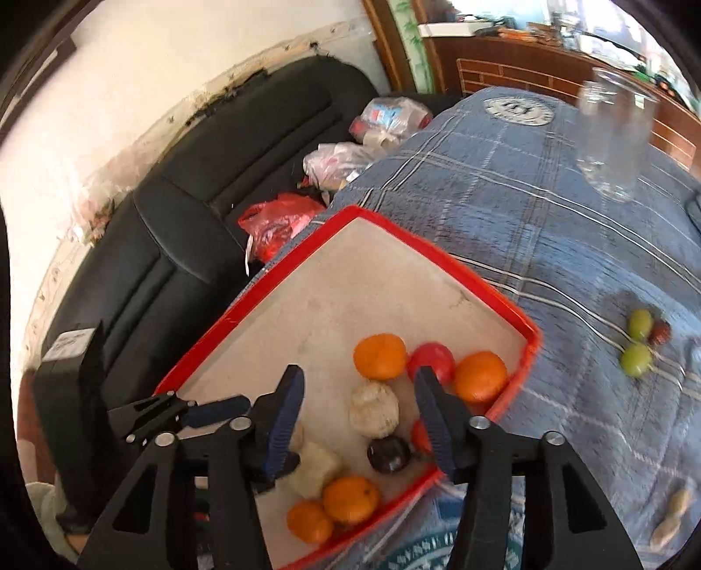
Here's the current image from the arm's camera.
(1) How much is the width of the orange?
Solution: 36 mm
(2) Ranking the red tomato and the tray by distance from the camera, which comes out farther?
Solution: the tray
